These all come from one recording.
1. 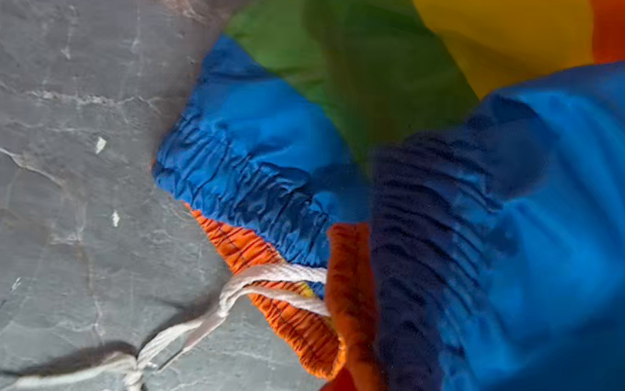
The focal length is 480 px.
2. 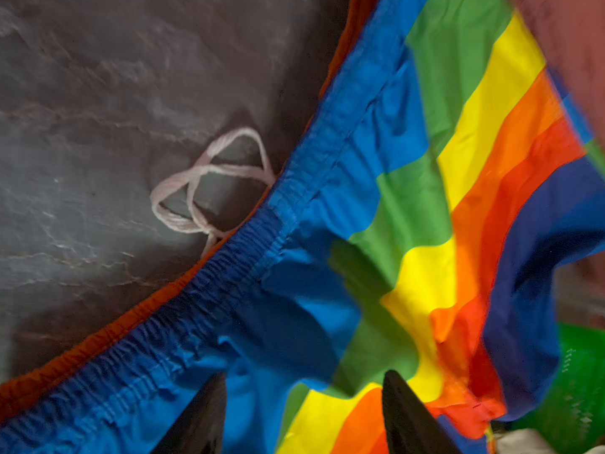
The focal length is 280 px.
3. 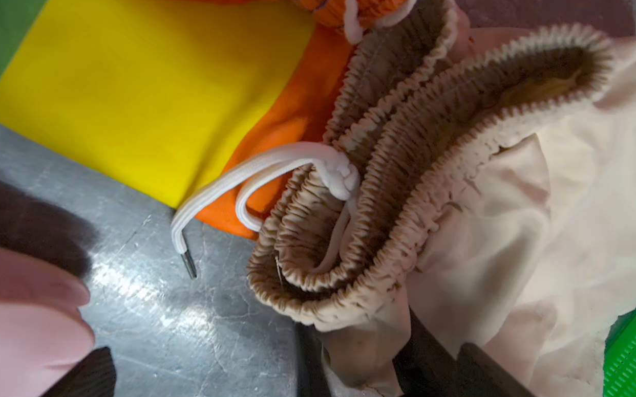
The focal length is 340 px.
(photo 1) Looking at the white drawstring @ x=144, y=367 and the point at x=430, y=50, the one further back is the white drawstring @ x=144, y=367.
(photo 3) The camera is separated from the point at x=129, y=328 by 157mm.
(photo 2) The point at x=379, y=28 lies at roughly 147mm from the camera.
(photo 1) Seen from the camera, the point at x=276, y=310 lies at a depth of 239mm.
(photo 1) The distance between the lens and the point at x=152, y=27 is 215mm.
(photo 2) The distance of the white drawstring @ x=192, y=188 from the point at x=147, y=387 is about 88mm.
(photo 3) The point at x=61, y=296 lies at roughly 117mm from the camera.
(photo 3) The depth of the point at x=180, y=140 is 108mm.
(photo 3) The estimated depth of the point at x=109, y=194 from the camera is 128mm.
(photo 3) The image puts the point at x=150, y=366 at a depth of 172mm.
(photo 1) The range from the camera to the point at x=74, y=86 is 212mm.
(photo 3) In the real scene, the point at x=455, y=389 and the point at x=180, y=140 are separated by 107mm, point to point.
